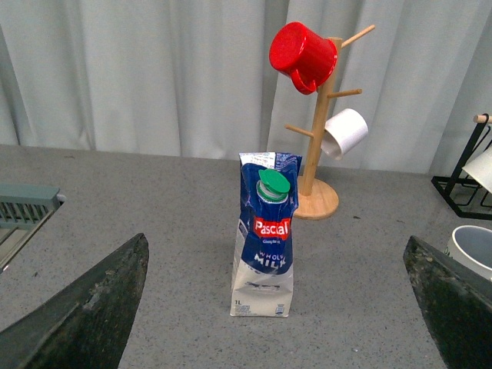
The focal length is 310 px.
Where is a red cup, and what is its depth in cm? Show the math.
Position in the image: (303, 55)
Edges: (278, 32), (328, 77)
Size in the image = √((328 - 278)² + (77 - 32)²) = 67 px
True size ≈ 9.2 cm
Depth = focal length · true size / size in the image = 310 · 9.2 / 67 = 42.6 cm
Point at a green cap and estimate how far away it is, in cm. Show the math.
Position in the image: (274, 186)
Edges: (258, 184), (290, 186)
Size in the image = √((290 - 258)² + (186 - 184)²) = 32 px
True size ≈ 3.0 cm
Depth = focal length · true size / size in the image = 310 · 3.0 / 32 = 29.1 cm
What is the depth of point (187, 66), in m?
0.622
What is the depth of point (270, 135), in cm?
67.0
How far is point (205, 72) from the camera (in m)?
0.620
